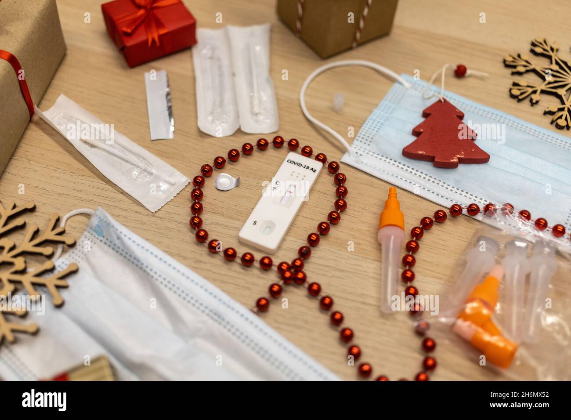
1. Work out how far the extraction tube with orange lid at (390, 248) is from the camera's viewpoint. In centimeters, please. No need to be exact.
42 cm or so.
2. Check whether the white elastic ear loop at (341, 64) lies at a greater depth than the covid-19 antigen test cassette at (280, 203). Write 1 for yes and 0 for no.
1
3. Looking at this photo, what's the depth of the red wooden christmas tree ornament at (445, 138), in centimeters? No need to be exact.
It's about 46 cm away.
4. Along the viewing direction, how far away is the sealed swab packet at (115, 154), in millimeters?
Somewhere near 454 mm.
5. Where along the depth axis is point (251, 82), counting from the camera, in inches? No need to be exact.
About 19 in.
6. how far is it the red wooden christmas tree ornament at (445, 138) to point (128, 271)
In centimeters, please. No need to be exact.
That's roughly 20 cm.
